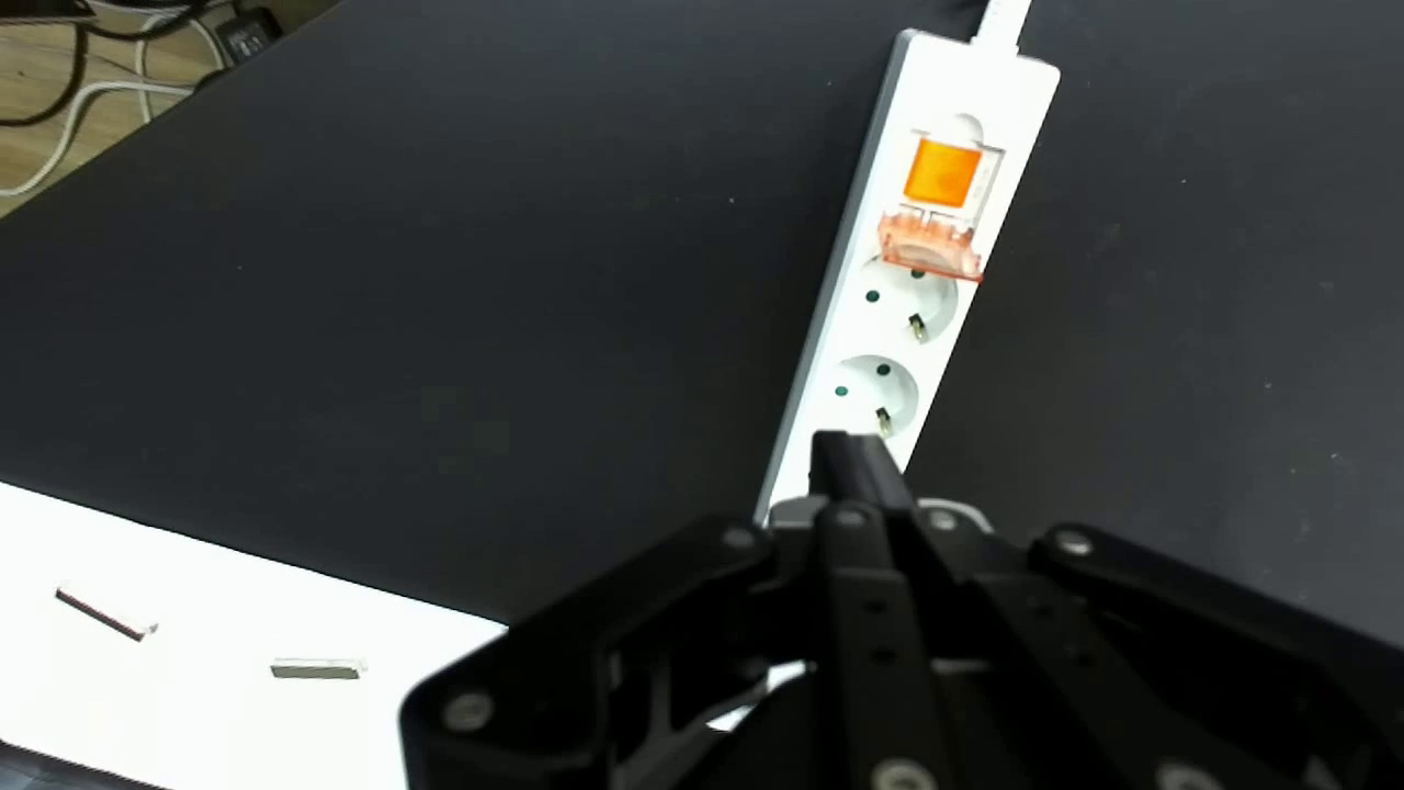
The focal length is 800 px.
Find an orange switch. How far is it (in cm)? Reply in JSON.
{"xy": [944, 171], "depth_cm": 27.3}
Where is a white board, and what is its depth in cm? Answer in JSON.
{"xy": [197, 701], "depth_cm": 47.2}
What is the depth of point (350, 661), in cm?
45.2
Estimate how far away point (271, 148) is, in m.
0.327
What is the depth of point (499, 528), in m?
0.407
